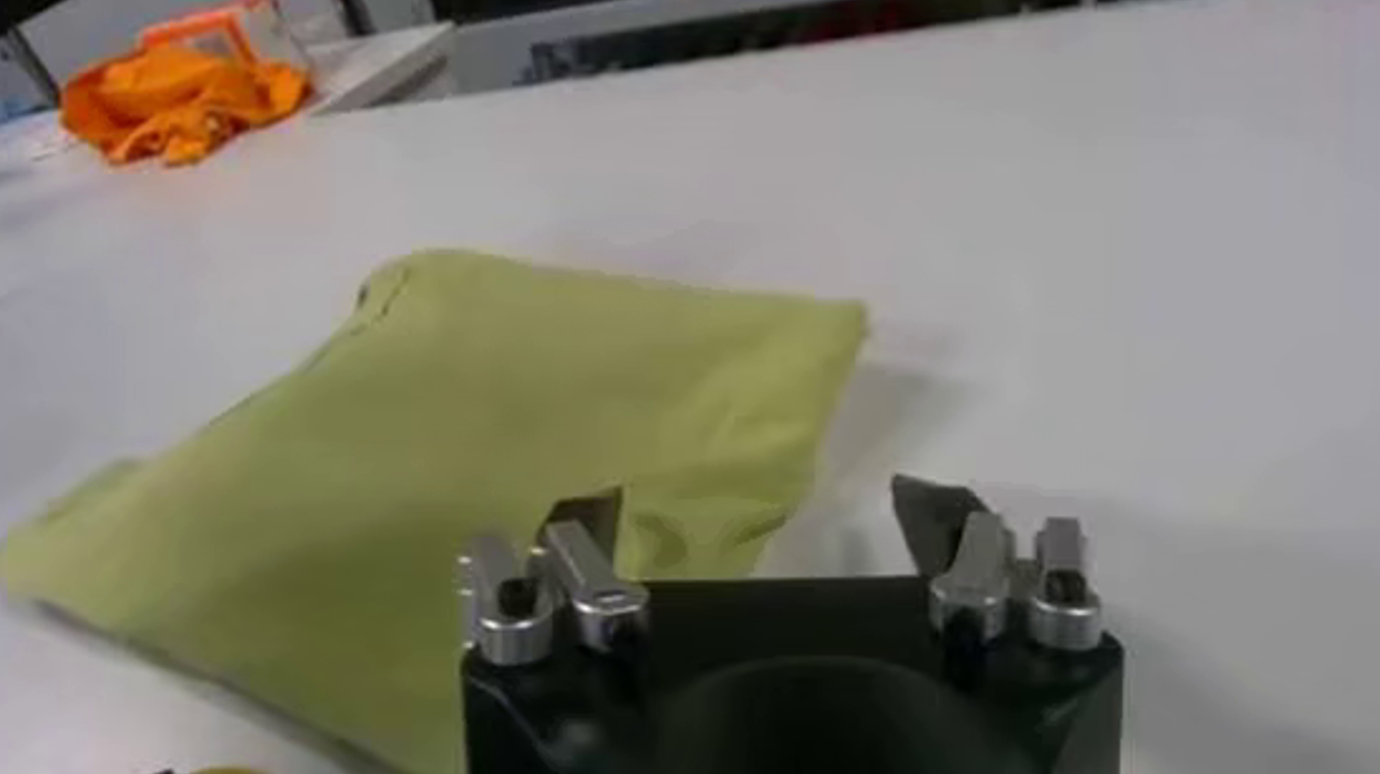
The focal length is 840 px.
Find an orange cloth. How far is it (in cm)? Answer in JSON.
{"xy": [160, 102], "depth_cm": 83.0}
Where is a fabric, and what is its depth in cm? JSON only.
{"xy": [513, 387], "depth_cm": 32.6}
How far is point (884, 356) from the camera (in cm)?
31.2
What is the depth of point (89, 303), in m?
0.544
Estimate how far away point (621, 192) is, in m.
0.482
